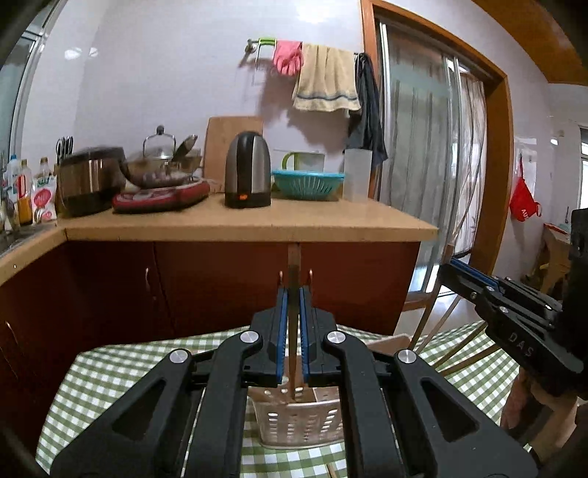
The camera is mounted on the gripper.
The spot at pixel (x=377, y=136) sits 35.9 inches from the camera.
Of the two, the spot at pixel (x=364, y=258) and the spot at pixel (x=117, y=132), the one nearest the camera is the spot at pixel (x=364, y=258).
The spot at pixel (x=377, y=136) lies at a distance from the spot at pixel (x=161, y=97) of about 41.6 inches.
Along the camera's viewing axis, the spot at pixel (x=444, y=183) is 51.5 inches out.
